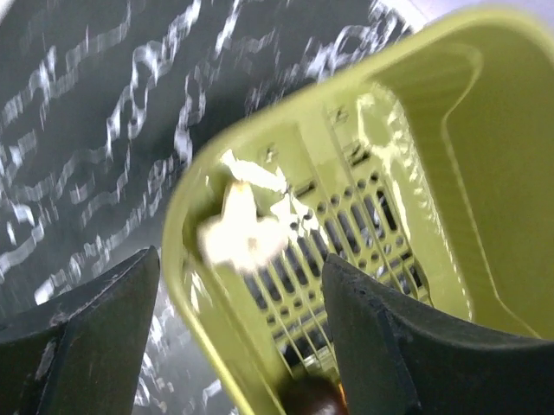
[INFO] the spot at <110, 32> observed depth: 12 in
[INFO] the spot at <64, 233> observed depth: 13 in
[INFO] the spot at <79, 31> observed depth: 12 in
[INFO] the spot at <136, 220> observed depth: 13 in
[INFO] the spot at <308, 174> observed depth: 14 in
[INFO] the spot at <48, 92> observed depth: 12 in
